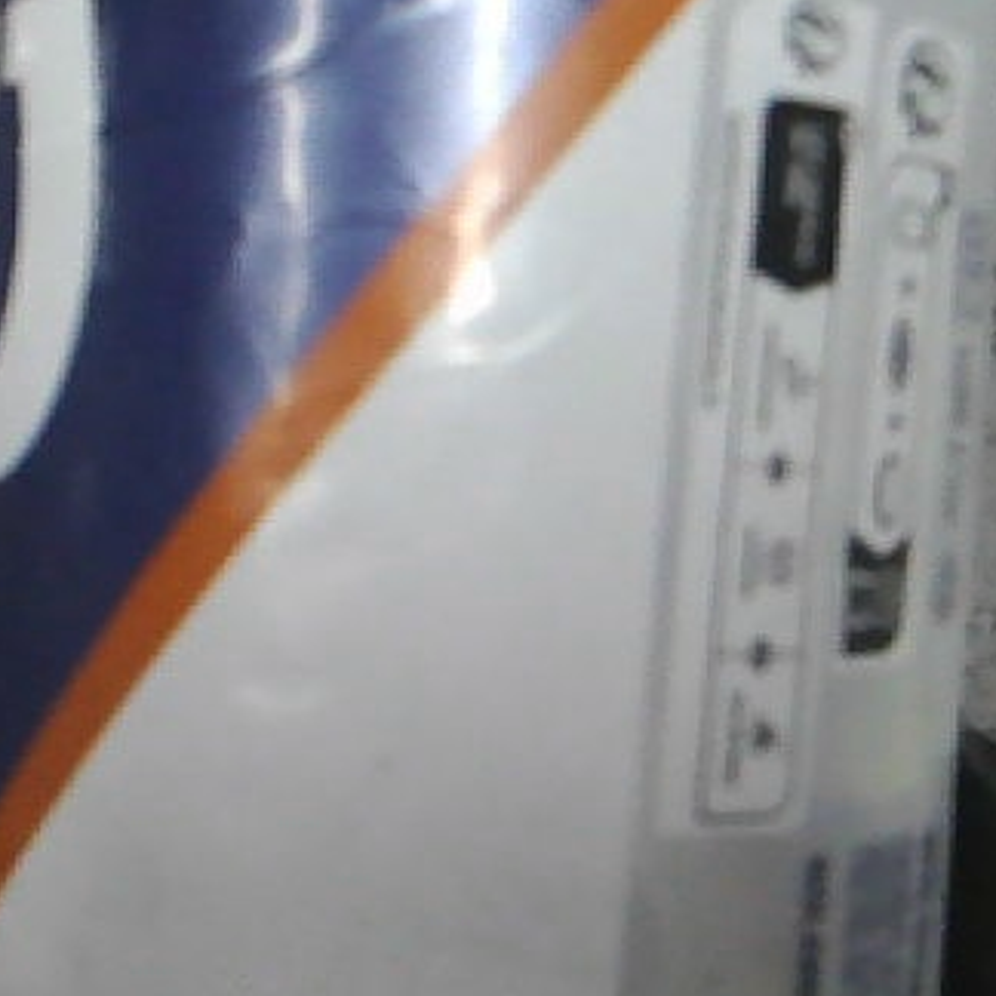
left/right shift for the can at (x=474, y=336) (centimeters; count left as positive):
-0.3
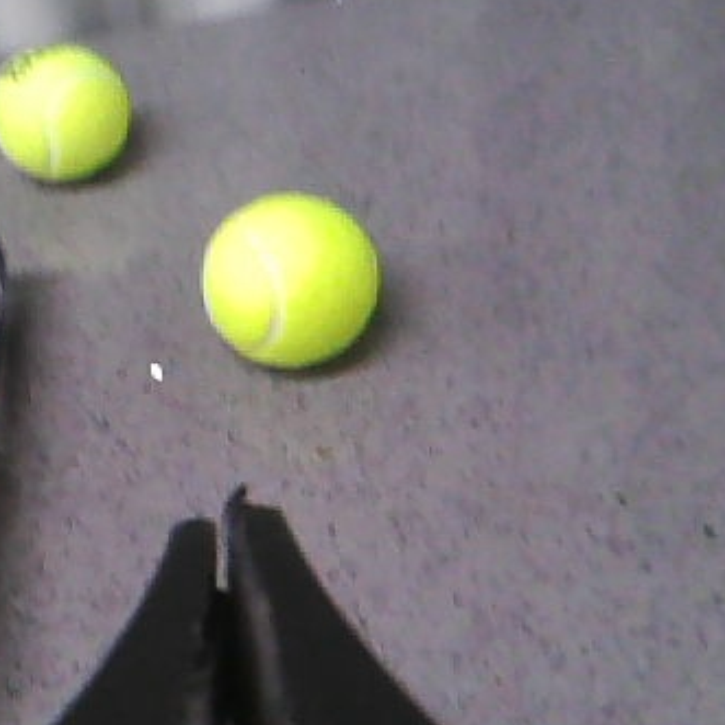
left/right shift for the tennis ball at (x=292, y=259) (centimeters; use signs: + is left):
-2.5
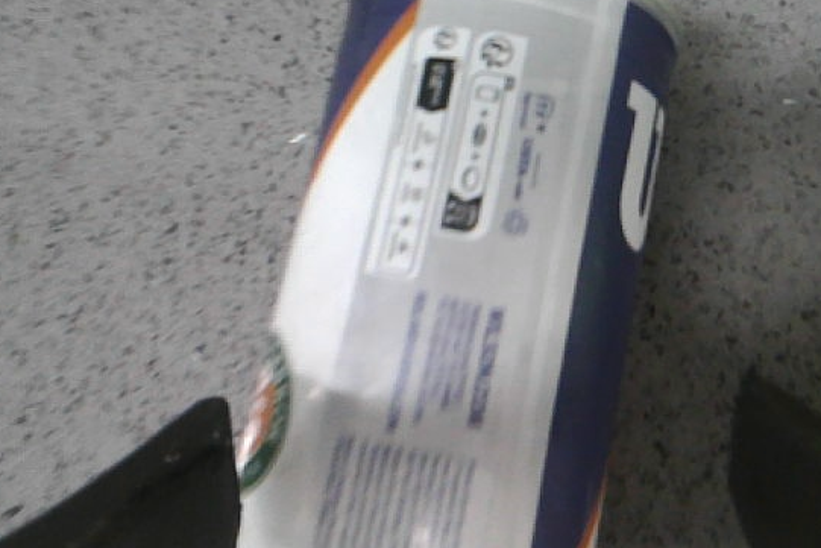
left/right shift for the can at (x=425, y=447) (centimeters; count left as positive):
+1.1
